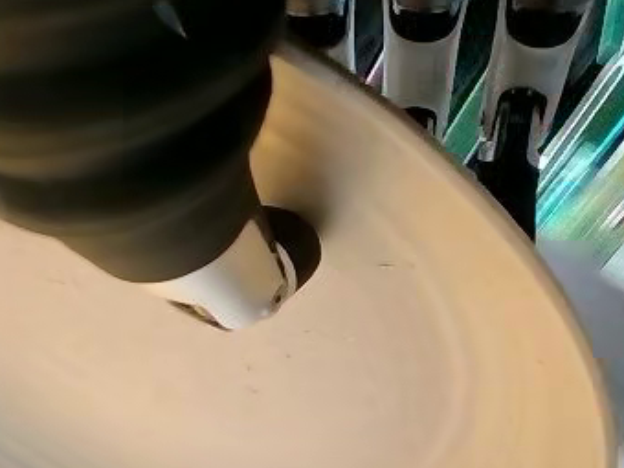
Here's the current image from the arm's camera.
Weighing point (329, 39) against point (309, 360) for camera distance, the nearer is point (329, 39).
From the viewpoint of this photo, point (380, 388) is 15 centimetres away.
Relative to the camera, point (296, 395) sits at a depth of 17 centimetres.
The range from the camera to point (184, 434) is 19 centimetres.
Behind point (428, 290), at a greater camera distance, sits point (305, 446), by 6 centimetres.
